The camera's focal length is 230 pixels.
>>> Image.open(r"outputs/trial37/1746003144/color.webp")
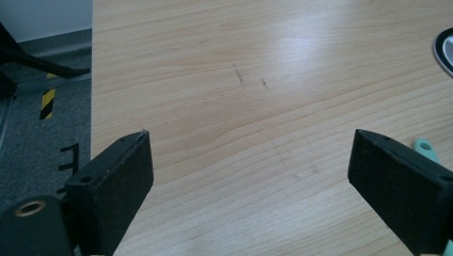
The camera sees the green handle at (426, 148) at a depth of 18.3 centimetres.
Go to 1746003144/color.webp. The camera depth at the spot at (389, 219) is 7.6 centimetres.
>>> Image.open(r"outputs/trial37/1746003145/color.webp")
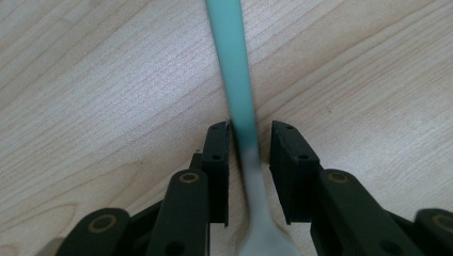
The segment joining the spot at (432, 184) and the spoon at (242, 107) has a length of 10.3 centimetres.
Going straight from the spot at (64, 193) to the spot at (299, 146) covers 11.5 centimetres.
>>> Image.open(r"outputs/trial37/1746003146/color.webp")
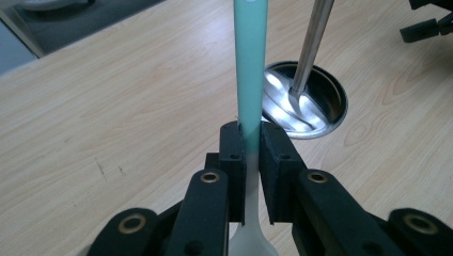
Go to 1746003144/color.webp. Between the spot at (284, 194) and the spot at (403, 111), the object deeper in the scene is the spot at (403, 111).
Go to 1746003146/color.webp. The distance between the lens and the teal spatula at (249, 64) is 8.3 centimetres.
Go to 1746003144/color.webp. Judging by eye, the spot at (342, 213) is 15.8 centimetres from the camera.
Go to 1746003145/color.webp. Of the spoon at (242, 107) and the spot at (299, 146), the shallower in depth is the spot at (299, 146).
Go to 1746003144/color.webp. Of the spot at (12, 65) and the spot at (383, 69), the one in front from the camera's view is the spot at (383, 69).
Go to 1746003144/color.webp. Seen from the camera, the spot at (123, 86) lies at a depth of 23.9 centimetres.
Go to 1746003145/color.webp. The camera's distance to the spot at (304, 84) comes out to 10.7 centimetres.
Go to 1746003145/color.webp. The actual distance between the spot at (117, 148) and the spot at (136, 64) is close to 4.1 centimetres.
